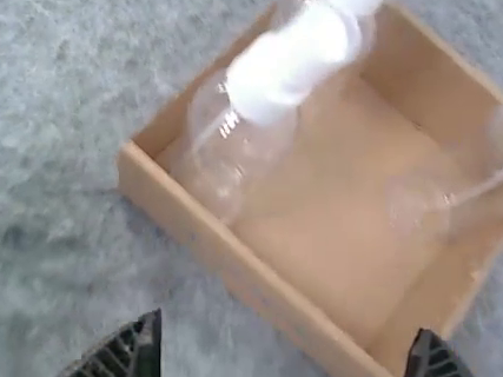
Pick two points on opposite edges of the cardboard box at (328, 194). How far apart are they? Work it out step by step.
Actual size ≈ 16.2 cm
Endpoints: (236, 296), (456, 54)
Size in pixels = sqrt((456 - 236)^2 + (296 - 54)^2) = 327 px
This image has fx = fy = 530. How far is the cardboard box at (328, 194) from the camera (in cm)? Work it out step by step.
Distance = focal length * actual size / size in pixels = 530 * 16.2 / 327 = 26.3 cm
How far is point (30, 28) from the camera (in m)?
0.288
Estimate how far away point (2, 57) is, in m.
0.281
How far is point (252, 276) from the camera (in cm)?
23.0
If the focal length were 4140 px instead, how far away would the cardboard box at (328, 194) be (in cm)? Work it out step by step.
Distance = focal length * actual size / size in pixels = 4140 * 16.2 / 327 = 205.1 cm
